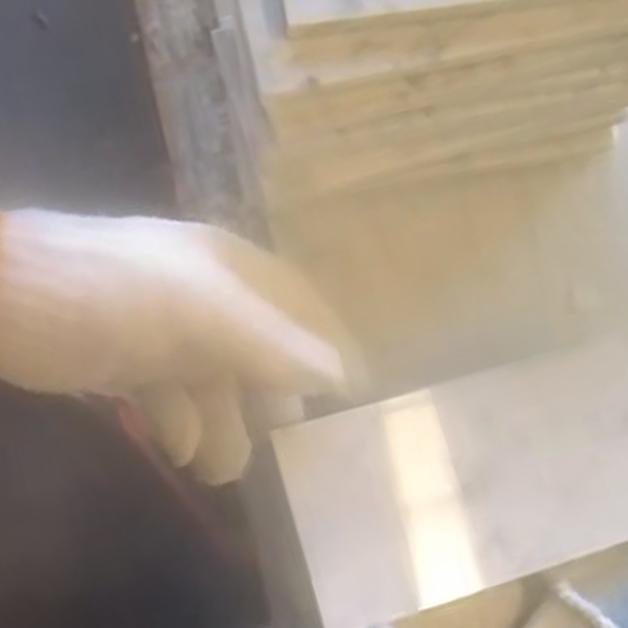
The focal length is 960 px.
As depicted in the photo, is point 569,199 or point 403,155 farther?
point 569,199

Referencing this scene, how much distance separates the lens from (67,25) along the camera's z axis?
1.294 m

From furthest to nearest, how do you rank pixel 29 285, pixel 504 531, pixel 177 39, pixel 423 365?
1. pixel 177 39
2. pixel 423 365
3. pixel 504 531
4. pixel 29 285

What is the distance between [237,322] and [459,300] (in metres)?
0.121

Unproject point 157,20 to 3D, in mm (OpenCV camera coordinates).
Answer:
(-75, -141, 453)

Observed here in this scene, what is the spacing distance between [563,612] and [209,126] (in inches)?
9.93

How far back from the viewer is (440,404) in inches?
14.69

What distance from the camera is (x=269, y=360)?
0.338 m

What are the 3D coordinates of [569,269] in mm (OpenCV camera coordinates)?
(108, -19, 421)

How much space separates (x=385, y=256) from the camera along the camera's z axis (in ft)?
1.345

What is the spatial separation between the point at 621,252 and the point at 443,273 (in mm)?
78

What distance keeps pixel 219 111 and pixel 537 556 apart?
0.233 meters

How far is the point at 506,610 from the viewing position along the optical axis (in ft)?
1.263

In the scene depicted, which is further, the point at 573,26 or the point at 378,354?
the point at 378,354

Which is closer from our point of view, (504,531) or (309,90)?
(309,90)

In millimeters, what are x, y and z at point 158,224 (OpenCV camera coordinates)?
(-55, -32, 339)

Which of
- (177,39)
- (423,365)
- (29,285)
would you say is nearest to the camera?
(29,285)

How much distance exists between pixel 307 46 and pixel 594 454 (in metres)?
0.193

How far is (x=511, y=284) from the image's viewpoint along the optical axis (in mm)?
416

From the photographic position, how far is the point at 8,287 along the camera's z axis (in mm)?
310

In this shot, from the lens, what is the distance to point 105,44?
1.315 meters

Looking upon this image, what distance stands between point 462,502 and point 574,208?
0.468 feet

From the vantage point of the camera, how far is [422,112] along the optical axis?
14.01 inches
